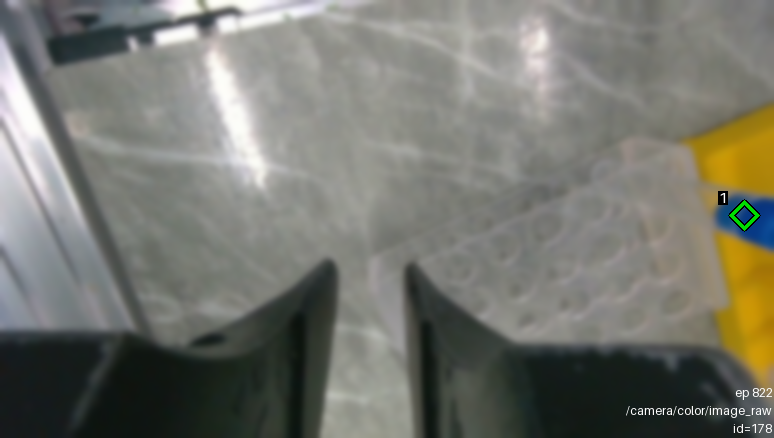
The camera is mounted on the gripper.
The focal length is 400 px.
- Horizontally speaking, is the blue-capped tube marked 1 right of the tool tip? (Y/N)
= Y
